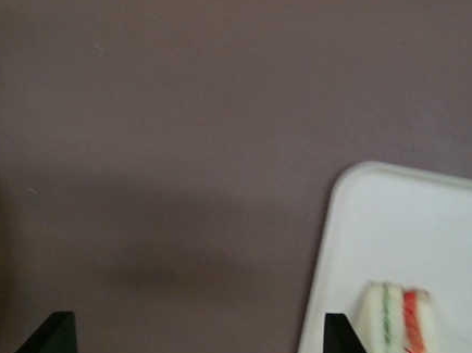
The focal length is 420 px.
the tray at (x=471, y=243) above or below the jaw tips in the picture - Above
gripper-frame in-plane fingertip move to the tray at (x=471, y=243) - Right: 21 cm / down: 3 cm
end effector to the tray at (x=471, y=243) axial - 18 cm
